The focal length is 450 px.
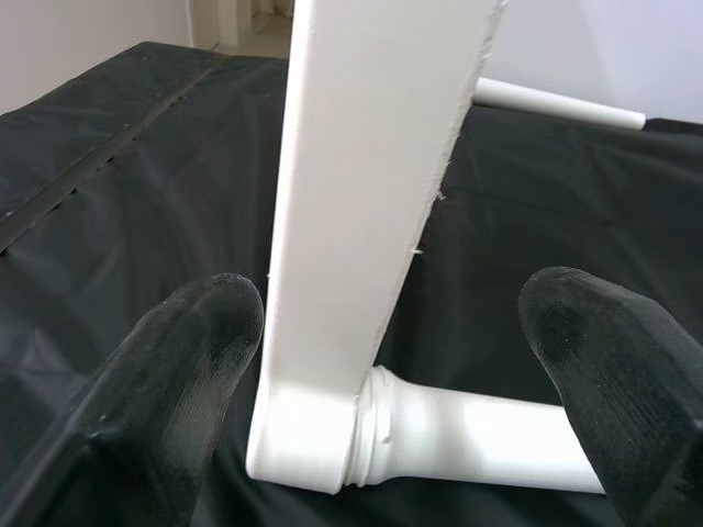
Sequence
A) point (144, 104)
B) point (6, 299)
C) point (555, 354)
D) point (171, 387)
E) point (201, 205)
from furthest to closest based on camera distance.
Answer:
point (144, 104), point (201, 205), point (6, 299), point (555, 354), point (171, 387)

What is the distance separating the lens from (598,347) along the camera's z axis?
0.07m

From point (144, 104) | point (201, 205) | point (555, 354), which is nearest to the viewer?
point (555, 354)

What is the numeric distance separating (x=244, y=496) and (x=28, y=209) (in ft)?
0.73

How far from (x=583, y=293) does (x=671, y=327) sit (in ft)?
0.06

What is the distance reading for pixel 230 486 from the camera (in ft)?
0.56

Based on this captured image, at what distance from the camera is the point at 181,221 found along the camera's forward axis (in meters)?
0.29

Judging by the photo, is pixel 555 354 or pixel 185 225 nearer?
pixel 555 354

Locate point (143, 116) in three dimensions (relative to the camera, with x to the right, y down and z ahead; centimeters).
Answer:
(-18.6, -12.9, 38.7)

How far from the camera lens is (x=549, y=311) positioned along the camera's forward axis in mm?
92

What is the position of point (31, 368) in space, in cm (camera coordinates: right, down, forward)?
(-14.2, 4.5, 19.4)

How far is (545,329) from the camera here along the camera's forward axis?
94mm

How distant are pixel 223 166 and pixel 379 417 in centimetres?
25.1

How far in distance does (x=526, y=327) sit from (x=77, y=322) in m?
0.21

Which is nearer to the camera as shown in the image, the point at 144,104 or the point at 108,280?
the point at 108,280

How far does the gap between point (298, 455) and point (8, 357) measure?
5.53 inches

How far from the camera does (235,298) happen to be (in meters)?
0.09

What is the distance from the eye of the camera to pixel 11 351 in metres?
0.20

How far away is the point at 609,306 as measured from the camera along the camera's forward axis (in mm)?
75

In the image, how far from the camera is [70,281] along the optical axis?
0.23m

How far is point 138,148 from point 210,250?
0.450ft

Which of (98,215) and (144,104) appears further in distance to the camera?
(144,104)

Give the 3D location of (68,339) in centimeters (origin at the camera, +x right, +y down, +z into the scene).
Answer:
(-13.5, 3.5, 20.8)
